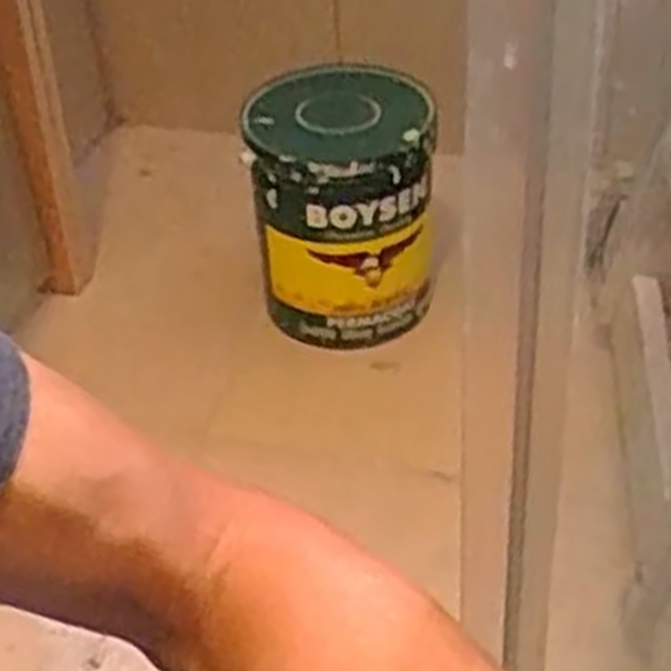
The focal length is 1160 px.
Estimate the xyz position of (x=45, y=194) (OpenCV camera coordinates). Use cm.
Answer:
(-28.5, -13.8, 113.8)

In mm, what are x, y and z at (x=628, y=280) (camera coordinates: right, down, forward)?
(242, -46, 960)

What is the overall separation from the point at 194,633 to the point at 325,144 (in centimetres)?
67.5

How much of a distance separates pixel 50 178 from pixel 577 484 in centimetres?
57.7

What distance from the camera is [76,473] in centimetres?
29.8

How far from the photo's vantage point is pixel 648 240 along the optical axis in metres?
0.932

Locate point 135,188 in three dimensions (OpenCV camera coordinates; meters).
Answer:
(-0.231, -0.169, 1.335)

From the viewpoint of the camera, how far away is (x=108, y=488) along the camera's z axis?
308mm

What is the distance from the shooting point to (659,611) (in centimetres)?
73.8

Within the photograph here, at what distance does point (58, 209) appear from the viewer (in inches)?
44.80

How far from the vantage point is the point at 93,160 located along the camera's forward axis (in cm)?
134.5

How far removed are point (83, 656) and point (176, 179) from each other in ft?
2.080

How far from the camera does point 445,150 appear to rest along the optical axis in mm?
1262

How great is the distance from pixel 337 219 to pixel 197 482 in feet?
2.125

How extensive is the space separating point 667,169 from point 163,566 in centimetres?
63.3

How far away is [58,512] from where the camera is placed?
0.959 feet

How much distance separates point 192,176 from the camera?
1298 mm
